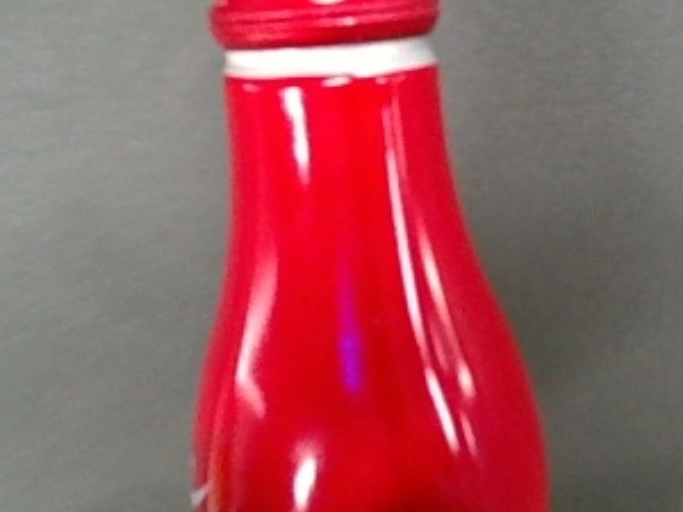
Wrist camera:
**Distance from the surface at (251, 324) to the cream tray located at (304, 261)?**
The camera can't see the cream tray from here.

**Need depth of the surface at (251, 428) from the camera.**
Looks like 11.5 centimeters.

**At which pixel can you see the coke bottle, and how far away, in centimeters?**
(360, 399), 11.0 centimeters

